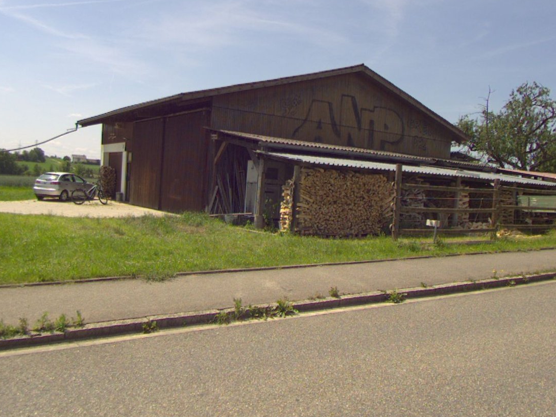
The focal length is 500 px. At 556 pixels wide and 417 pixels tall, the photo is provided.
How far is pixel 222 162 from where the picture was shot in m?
19.8

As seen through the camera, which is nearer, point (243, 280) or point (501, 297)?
point (243, 280)

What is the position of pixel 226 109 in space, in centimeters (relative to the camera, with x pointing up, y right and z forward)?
(374, -204, 1974)

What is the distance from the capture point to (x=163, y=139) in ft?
73.5

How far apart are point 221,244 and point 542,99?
36.0 m

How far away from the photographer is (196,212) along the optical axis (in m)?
17.3

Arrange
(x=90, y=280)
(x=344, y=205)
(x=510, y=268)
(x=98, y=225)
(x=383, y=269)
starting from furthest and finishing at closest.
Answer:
(x=344, y=205)
(x=98, y=225)
(x=510, y=268)
(x=383, y=269)
(x=90, y=280)

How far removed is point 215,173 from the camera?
1934cm

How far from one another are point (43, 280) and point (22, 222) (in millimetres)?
6351

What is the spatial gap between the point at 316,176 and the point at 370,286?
789 centimetres

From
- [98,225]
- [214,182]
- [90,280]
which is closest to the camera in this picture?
[90,280]

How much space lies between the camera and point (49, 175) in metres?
24.6

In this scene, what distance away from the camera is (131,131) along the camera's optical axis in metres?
25.2

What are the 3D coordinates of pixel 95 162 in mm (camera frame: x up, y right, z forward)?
(2609, -10661, 28461)

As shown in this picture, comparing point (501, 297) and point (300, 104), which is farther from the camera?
point (300, 104)

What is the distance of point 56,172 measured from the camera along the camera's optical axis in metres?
25.0

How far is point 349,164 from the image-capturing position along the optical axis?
1605 cm

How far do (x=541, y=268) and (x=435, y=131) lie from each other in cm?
1866

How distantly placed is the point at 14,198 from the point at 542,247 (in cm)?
2096

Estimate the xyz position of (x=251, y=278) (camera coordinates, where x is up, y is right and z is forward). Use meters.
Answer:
(-0.97, -0.40, 7.26)

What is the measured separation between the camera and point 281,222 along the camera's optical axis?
15554mm

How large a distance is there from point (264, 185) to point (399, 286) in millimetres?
10687

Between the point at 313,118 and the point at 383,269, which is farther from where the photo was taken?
the point at 313,118
